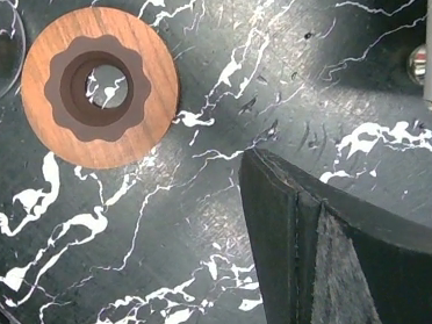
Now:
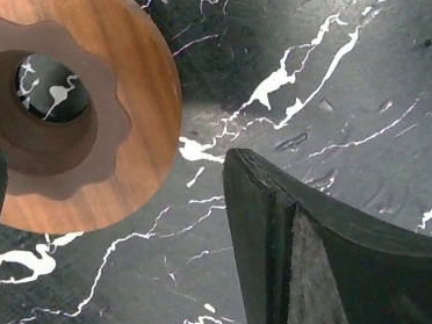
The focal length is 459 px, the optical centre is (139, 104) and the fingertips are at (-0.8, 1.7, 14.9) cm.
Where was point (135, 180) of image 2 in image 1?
[155, 122]
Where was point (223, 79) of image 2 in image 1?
[202, 71]
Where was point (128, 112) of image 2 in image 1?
[149, 80]
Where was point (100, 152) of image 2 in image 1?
[135, 106]
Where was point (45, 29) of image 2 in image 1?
[106, 39]
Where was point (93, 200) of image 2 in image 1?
[132, 139]
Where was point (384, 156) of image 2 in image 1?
[302, 108]
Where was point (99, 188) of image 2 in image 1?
[135, 130]
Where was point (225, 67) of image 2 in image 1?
[202, 64]
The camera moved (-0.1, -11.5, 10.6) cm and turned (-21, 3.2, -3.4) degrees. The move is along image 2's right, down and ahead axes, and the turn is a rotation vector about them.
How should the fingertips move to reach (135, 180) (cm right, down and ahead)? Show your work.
Same point in image 1: (155, 122)
Lens distortion: small
Corrected for the turn = (155, 122) rotated by (21, -3.2, 3.4) degrees = (133, -52)
Parallax in y = -52 - 180 = -232 px
Pixels from centre = -52 - 104 = -156 px
Depth = (focal length * move down - pixels from centre * move ahead) / parallax = (459 * (-11.5) - (-156) * 10.6) / (-232) = (-5278.5 - (-1653.6)) / (-232) = -3624.9 / (-232) = 15.6 cm
Right of the camera = (x - centre x) * depth / focal length = (135 - 139) * 15.6 / 459 = -0.1 cm
Down from the camera = (y - centre y) * depth / focal length = (180 - 104) * 15.6 / 459 = 2.6 cm
From the fingertips = (right, down, depth) - fingertips = (-0.1, 2.6, 15.6) - (-0.8, 1.7, 14.9) = (0.7, 0.9, 0.7) cm
If I closed now, would that point be between the fingertips? maybe
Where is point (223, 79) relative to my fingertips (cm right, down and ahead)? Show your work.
Same point in image 1: (202, 71)
Lens distortion: small
Corrected for the turn = (202, 71) rotated by (21, -3.2, 3.4) degrees = (188, -107)
Parallax in y = -107 - 79 = -186 px
Pixels from centre = -107 - 104 = -211 px
Depth = (focal length * move down - pixels from centre * move ahead) / parallax = (459 * (-11.5) - (-211) * 10.6) / (-186) = (-5278.5 - (-2236.6)) / (-186) = -3041.9 / (-186) = 16.4 cm
Right of the camera = (x - centre x) * depth / focal length = (223 - 139) * 16.4 / 459 = 3.0 cm
Down from the camera = (y - centre y) * depth / focal length = (79 - 104) * 16.4 / 459 = -0.9 cm
From the fingertips = (right, down, depth) - fingertips = (3.0, -0.9, 16.4) - (-0.8, 1.7, 14.9) = (3.8, -2.6, 1.5) cm
If I closed now, would that point be between the fingertips? no
